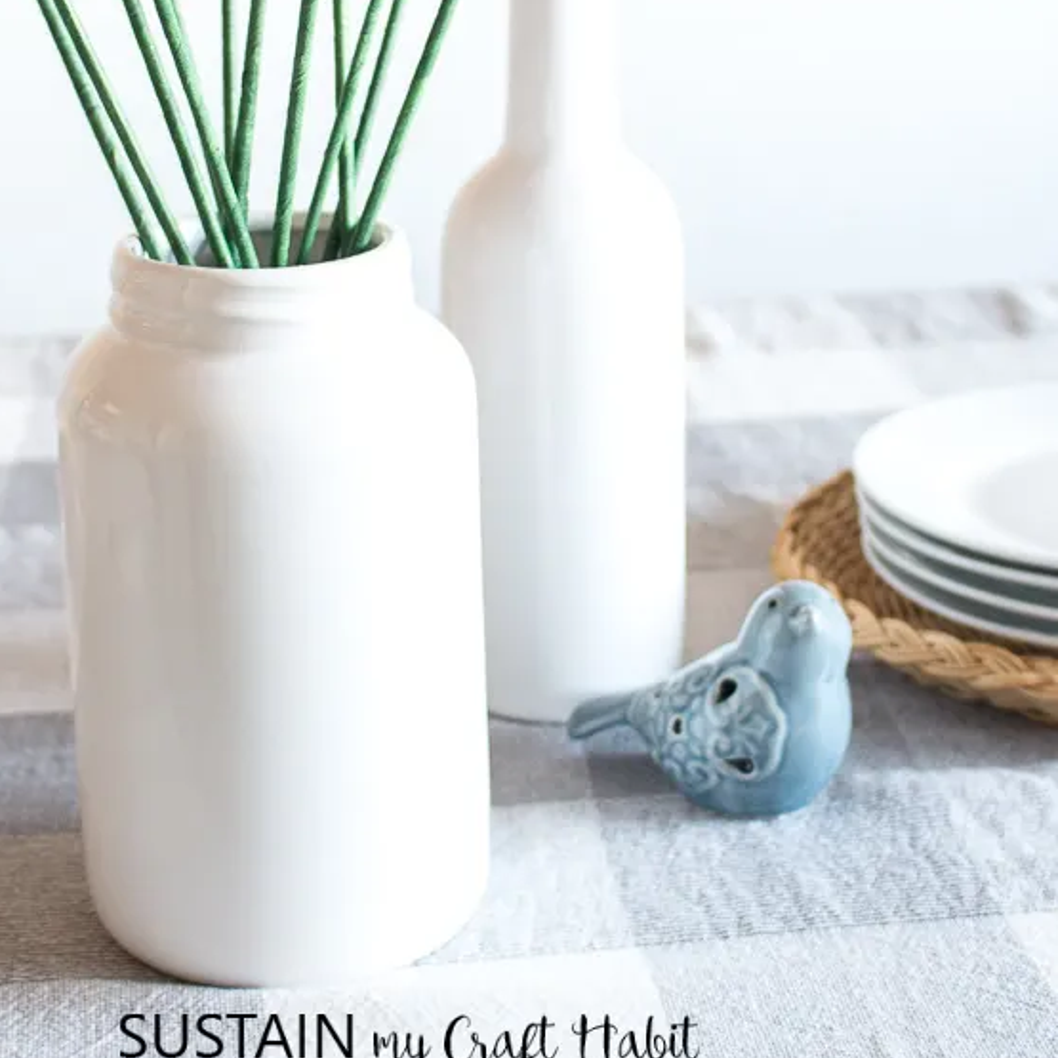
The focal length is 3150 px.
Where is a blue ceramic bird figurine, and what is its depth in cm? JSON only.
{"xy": [750, 708], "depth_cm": 87.9}
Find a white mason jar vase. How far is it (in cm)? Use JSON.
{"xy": [277, 616], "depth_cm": 80.3}
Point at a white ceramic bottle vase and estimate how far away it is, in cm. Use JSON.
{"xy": [572, 357], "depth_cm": 92.8}
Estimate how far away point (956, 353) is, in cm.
128.5
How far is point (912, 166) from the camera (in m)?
1.764
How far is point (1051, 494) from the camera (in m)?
1.005
